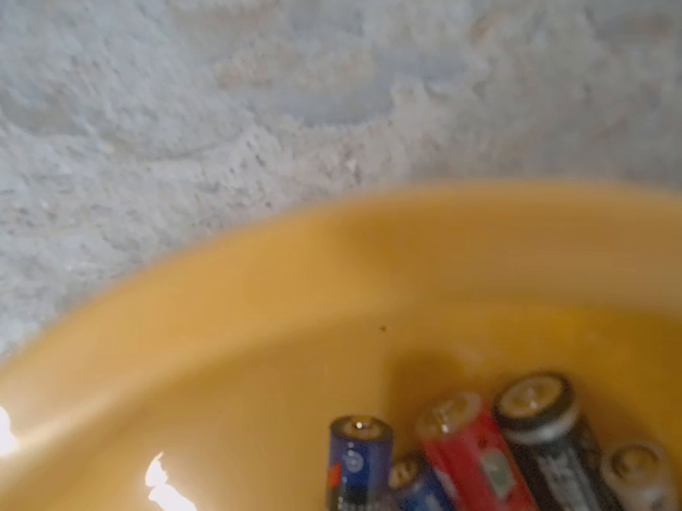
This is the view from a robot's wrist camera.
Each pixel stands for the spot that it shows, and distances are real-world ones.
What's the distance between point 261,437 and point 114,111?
Roughly 2.4 inches
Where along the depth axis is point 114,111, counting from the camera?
Roughly 3.6 inches
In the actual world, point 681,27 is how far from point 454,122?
Roughly 1.5 inches
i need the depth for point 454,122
Roughly 3.7 inches
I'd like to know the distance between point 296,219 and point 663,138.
Roughly 2.5 inches
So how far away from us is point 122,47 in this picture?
Roughly 3.5 inches
